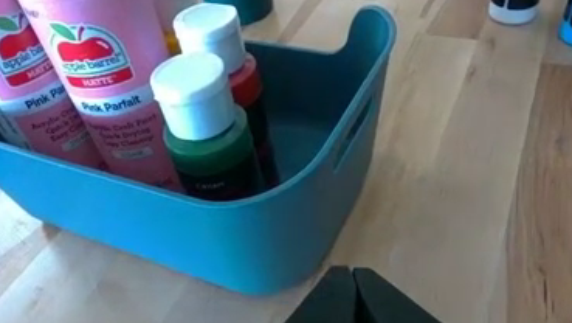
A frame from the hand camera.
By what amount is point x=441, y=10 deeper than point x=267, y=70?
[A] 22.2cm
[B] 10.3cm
B
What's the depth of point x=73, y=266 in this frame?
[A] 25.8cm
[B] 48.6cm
A
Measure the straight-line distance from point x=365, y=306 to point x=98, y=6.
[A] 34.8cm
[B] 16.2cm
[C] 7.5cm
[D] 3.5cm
B
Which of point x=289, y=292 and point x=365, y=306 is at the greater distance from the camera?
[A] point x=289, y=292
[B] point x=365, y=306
A
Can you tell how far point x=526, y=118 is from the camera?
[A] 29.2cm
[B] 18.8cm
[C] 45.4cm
A
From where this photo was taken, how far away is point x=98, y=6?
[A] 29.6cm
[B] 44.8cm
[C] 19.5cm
C
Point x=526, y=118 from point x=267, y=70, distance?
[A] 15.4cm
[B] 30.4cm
A
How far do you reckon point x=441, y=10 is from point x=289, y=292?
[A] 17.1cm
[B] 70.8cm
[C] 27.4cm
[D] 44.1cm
C
